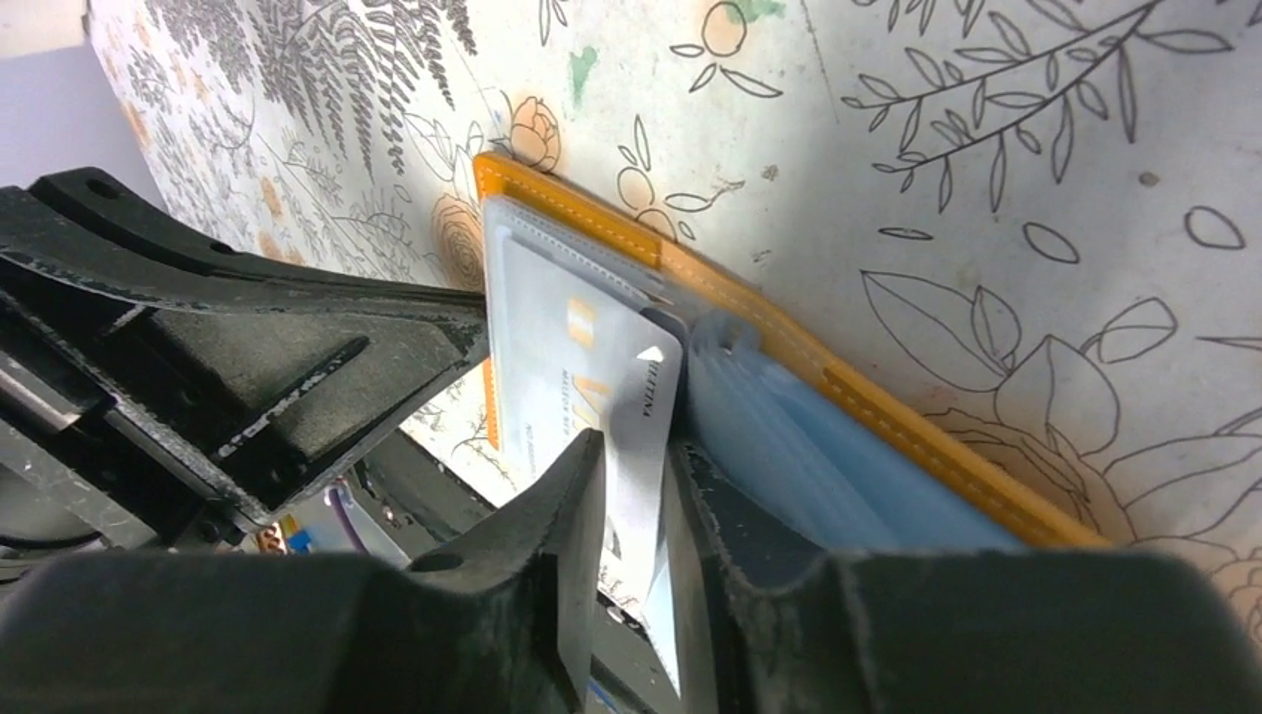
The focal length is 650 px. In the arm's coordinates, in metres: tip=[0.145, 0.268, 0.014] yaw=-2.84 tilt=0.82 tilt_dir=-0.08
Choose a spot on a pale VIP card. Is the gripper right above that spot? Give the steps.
Pale VIP card: pixel (590, 363)
Where the gripper would land: (633, 443)
Offset right in the picture: about -0.014 m
Offset up in the picture: about 0.016 m
Picture right, in the arm's axes = (cos(yaw), sin(yaw)) = (cos(-2.84), sin(-2.84)) = (-0.955, -0.297)
Picture up, in the arm's axes = (-sin(yaw), cos(yaw)) = (0.297, -0.955)
Move = offset right * picture right + offset up * picture up = -0.014 * (-0.955, -0.297) + 0.016 * (0.297, -0.955) = (0.018, -0.011) m
Target = tip + move = (0.145, 0.268) + (0.018, -0.011) = (0.163, 0.257) m
Length of the move = sqrt(0.018^2 + (-0.011)^2) = 0.021 m
Lined up (within 0.02 m)? 0.021 >= 0.02, so no
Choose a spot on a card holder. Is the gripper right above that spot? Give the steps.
Card holder: pixel (1014, 506)
Where the gripper would land: (633, 443)
Offset right in the picture: about 0.073 m
Offset up in the picture: about 0.029 m, ignoring height (the point only appears below the landing spot because of the viewpoint)
Picture right, in the arm's axes = (cos(yaw), sin(yaw)) = (cos(-2.84), sin(-2.84)) = (-0.955, -0.297)
Picture up, in the arm's axes = (-sin(yaw), cos(yaw)) = (0.297, -0.955)
Move = offset right * picture right + offset up * picture up = 0.073 * (-0.955, -0.297) + 0.029 * (0.297, -0.955) = (-0.061, -0.049) m
Target = tip + move = (0.145, 0.268) + (-0.061, -0.049) = (0.084, 0.219) m
Length of the move = sqrt((-0.061)^2 + (-0.049)^2) = 0.078 m
Lined up (within 0.02 m)? 0.078 >= 0.02, so no
